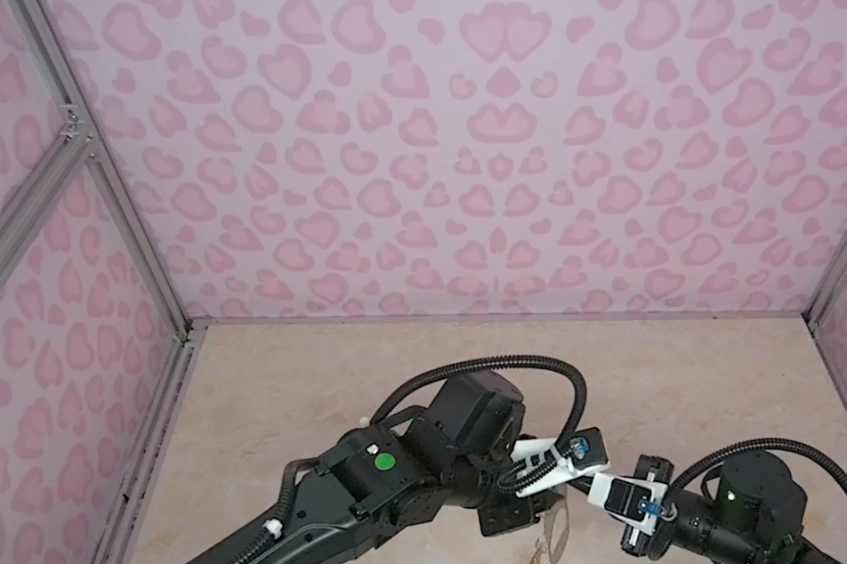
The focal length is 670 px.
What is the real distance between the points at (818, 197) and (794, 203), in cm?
3.5
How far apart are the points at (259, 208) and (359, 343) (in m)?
0.284
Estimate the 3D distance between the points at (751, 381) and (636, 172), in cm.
41.1
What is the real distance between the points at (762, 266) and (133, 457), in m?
1.129
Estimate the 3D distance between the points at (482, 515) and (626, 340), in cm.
65.0
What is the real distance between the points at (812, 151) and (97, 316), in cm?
111.8
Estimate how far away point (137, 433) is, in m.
1.129
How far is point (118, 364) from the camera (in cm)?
108.3
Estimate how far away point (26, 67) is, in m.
0.851
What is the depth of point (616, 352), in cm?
118.7
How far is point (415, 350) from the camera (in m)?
1.189
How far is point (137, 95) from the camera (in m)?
0.934
